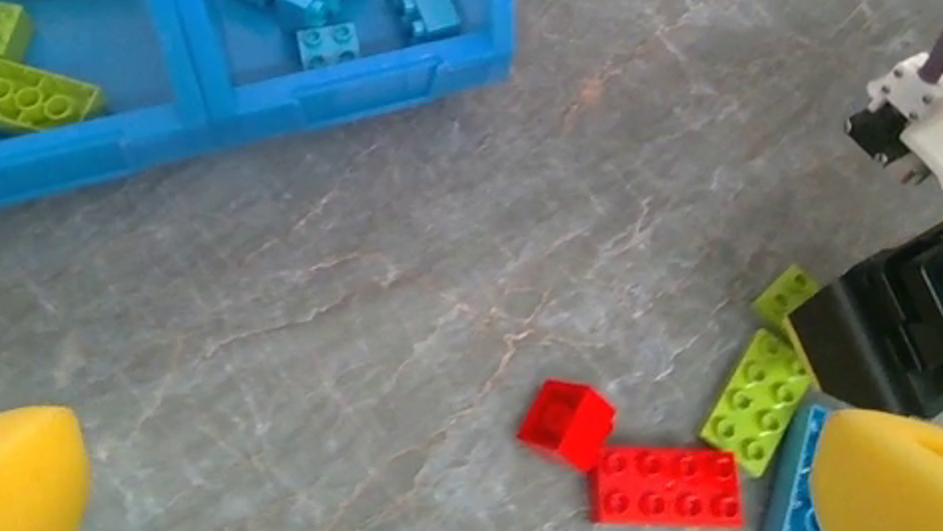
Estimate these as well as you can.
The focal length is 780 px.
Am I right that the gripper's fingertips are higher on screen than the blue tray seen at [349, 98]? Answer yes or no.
No
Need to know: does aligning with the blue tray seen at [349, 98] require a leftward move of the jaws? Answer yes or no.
Yes
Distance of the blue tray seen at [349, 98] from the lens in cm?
38.6 centimetres
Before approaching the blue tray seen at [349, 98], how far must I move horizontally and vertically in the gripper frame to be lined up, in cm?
Left 4.9 centimetres, down 7.1 centimetres
